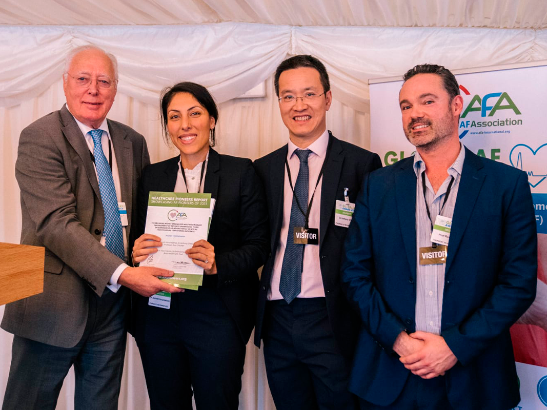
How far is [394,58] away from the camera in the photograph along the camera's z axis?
3.19m

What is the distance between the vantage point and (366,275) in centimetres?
205

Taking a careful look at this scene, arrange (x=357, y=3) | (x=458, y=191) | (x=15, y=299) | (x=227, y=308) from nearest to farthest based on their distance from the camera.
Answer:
1. (x=15, y=299)
2. (x=458, y=191)
3. (x=227, y=308)
4. (x=357, y=3)

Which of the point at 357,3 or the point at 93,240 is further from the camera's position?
the point at 357,3

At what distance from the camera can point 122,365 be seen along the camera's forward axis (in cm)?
254

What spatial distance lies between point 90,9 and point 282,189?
74.6 inches

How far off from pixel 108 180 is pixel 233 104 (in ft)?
4.52

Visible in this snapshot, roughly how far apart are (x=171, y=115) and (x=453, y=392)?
1798 millimetres

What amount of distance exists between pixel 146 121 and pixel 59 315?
5.83 feet

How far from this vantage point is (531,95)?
8.77 feet

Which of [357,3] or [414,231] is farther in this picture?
[357,3]

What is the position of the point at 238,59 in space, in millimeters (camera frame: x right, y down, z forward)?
(-244, -1003, 3300)

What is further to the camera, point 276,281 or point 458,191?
point 276,281

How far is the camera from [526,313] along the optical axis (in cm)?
267

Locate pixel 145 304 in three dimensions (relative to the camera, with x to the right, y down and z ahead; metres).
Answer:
(-0.63, 0.49, 2.37)

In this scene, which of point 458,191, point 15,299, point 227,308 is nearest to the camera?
point 15,299

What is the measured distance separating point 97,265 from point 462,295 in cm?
157

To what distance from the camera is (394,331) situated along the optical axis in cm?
189

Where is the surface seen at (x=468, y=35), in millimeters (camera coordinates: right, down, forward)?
(1273, -1107, 3116)

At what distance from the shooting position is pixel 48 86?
3604 millimetres

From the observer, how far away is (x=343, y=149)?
2.44 metres

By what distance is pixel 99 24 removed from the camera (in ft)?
11.3

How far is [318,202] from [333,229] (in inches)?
6.6
